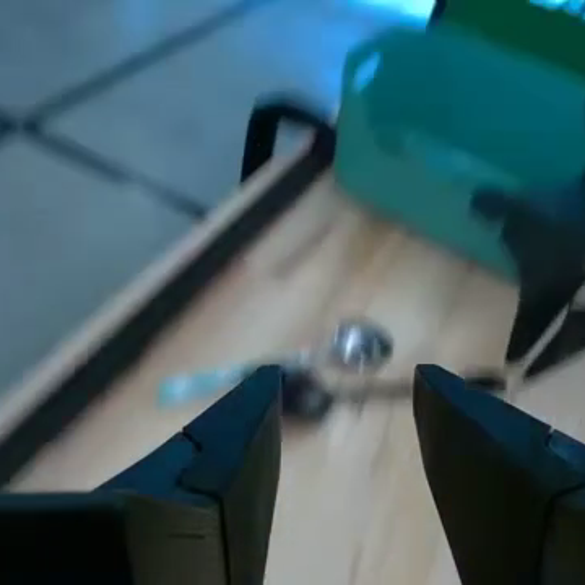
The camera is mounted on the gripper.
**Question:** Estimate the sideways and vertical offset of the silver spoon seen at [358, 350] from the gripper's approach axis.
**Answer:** right 1.3 inches / down 4.6 inches

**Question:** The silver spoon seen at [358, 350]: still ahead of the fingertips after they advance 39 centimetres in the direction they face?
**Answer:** no

